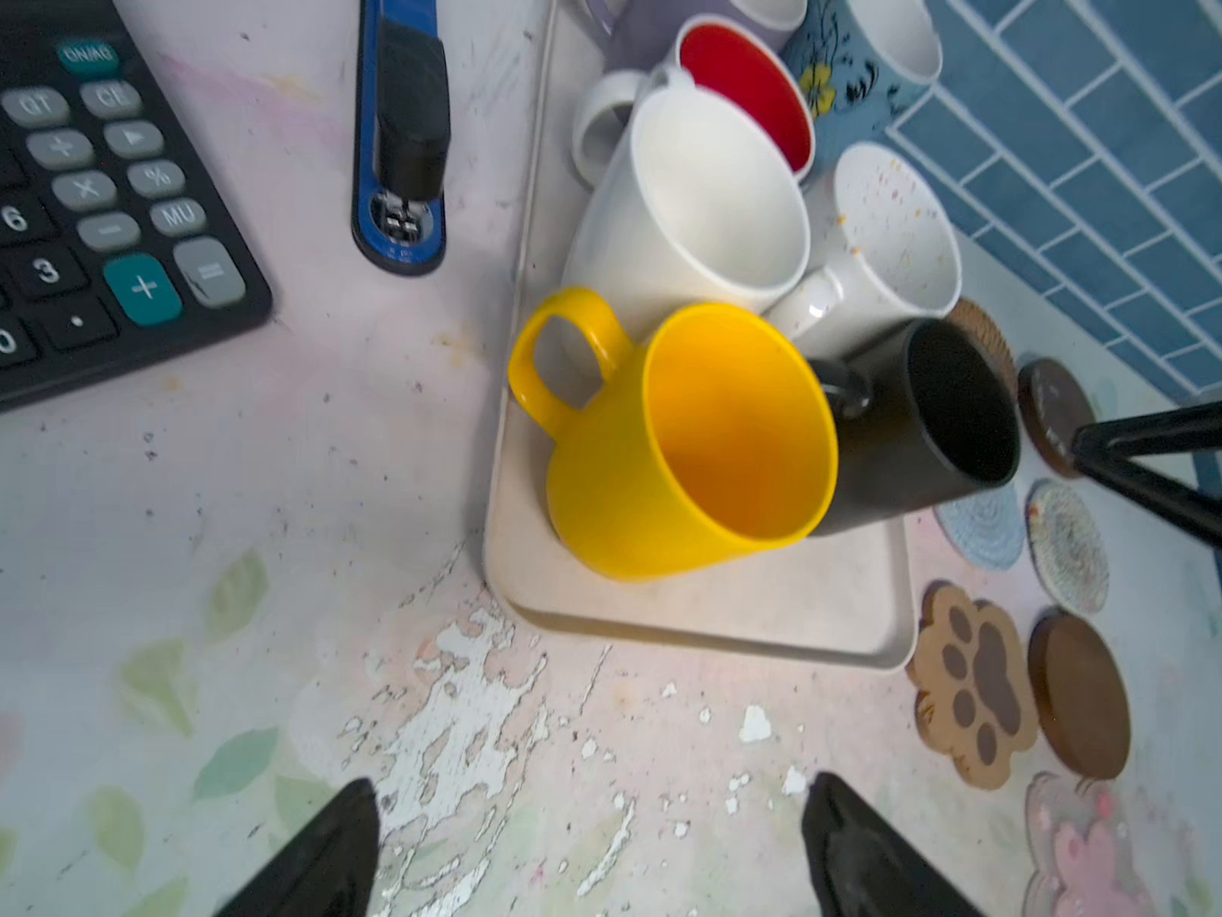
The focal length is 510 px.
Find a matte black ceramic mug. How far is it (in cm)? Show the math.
Location: (942, 466)
Edges: (877, 343), (925, 507)
Size in the image = √((925 − 877)² + (507 − 343)²) = 171 px
Actual size ≈ 7.5 cm
Distance from the camera = focal length × actual size / size in the image = 510 × 7.5 / 171 = 22.4 cm
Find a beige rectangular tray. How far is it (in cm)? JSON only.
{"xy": [815, 600], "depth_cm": 30.1}
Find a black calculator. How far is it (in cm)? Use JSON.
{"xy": [66, 262], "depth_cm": 17.3}
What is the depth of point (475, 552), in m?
0.226
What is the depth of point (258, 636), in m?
0.187
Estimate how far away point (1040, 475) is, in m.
0.453
